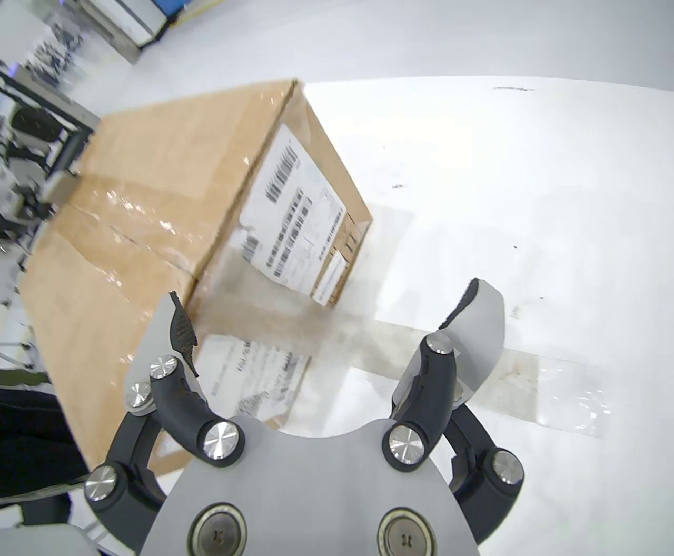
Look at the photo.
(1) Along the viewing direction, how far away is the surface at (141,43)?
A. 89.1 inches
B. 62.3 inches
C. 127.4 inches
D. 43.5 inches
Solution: C
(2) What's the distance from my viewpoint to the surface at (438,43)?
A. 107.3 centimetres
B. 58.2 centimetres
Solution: A
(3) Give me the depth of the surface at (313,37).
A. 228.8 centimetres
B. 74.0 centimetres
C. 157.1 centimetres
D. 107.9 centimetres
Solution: C
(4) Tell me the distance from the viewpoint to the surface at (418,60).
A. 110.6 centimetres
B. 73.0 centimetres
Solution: A
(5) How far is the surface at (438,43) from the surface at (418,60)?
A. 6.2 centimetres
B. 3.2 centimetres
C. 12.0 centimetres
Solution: C
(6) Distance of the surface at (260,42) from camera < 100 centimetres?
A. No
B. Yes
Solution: A
